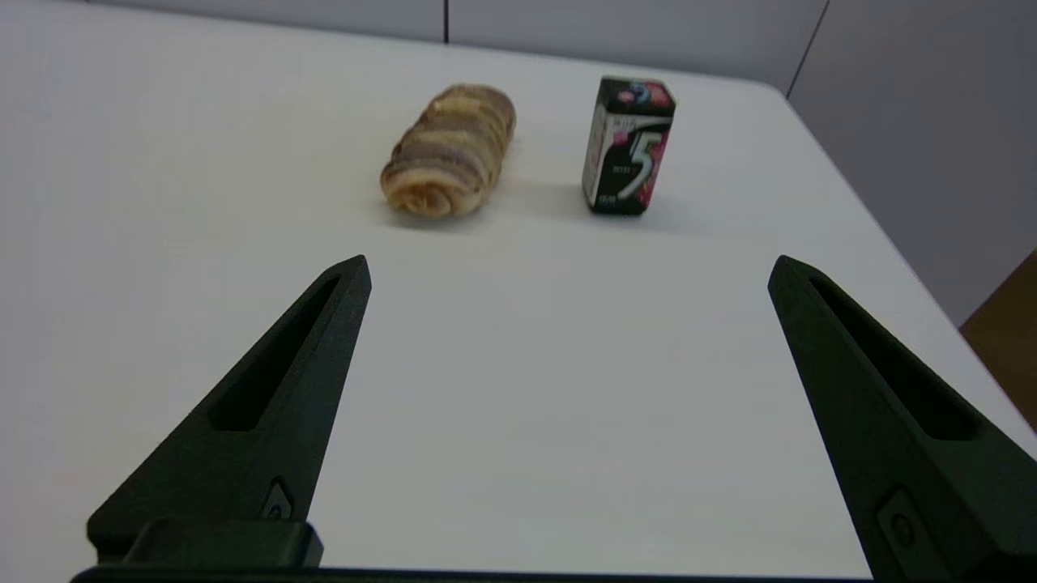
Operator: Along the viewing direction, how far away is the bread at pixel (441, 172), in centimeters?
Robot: approx. 31.4 cm
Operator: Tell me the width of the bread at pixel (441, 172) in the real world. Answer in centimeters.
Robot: approx. 6.7 cm
